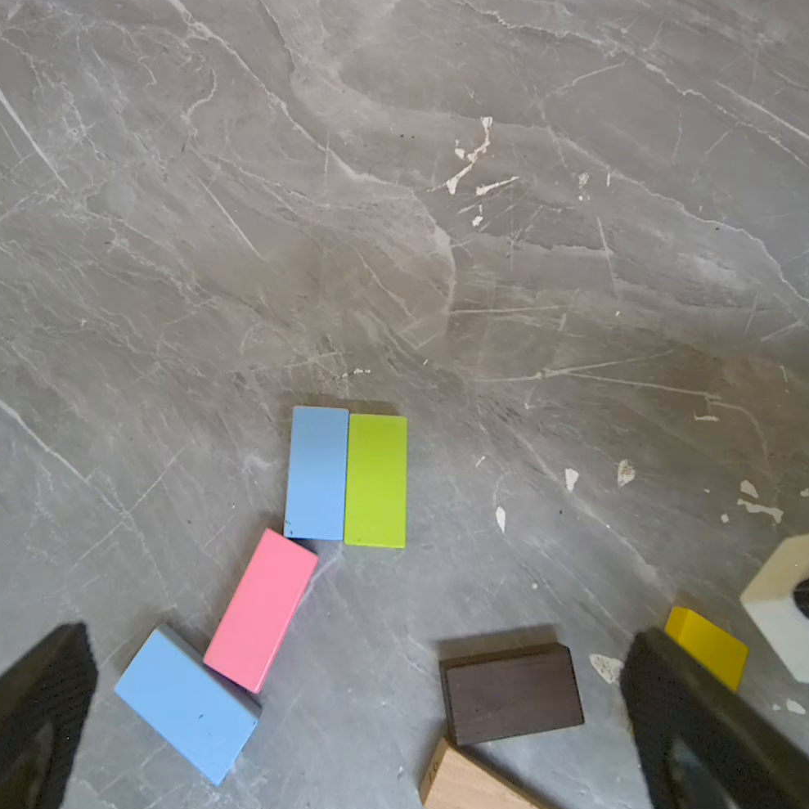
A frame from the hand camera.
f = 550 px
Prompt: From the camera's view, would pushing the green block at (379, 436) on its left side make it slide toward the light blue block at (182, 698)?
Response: no

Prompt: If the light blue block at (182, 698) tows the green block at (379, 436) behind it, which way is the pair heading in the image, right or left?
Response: left

